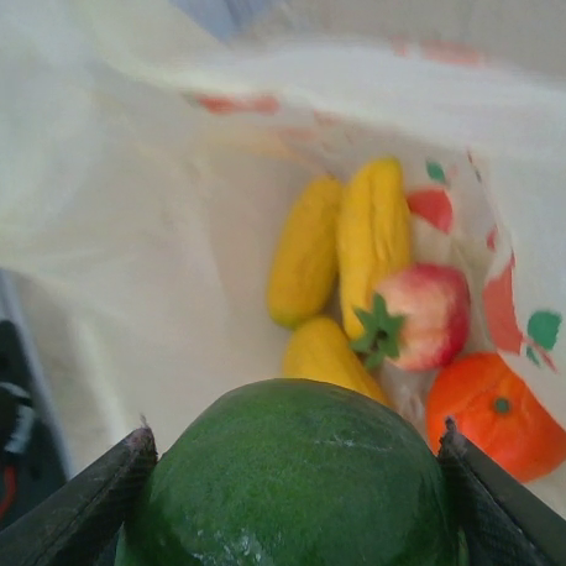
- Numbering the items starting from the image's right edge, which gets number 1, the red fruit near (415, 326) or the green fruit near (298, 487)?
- The red fruit.
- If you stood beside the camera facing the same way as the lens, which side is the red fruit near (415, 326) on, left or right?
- Right.
